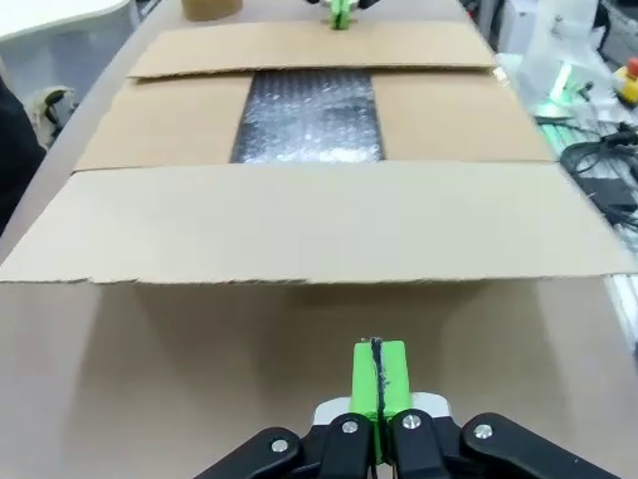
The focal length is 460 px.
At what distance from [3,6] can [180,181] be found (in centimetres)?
145.5

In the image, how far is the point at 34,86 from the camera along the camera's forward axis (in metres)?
2.503

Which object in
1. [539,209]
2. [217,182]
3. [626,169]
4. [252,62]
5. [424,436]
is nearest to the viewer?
[424,436]

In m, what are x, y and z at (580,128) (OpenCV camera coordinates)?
(0.483, -0.205, 0.730)

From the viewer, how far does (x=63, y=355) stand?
32.6 centimetres

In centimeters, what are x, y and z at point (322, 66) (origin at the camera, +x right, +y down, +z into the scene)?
(0.3, -15.3, 38.2)

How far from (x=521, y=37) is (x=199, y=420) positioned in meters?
2.170

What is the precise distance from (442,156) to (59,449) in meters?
0.350

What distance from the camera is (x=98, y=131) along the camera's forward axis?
0.341 m

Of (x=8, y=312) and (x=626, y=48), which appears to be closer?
(x=8, y=312)

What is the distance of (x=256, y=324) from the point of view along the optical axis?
1.120 feet

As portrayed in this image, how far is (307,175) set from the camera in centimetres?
28.3

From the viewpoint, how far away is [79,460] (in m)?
0.269

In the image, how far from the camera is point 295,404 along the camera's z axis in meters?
0.299

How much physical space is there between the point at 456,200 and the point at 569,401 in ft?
0.584

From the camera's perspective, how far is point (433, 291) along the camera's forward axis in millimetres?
355

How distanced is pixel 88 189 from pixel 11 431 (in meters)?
0.205

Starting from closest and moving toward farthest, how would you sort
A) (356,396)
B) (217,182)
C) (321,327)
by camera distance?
(356,396) < (217,182) < (321,327)

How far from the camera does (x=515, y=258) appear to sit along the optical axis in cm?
20.2

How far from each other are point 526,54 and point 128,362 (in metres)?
0.849

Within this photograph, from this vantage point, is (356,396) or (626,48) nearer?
(356,396)

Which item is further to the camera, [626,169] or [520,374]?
[626,169]

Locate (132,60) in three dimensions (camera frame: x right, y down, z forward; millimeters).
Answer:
(-298, -283, 647)
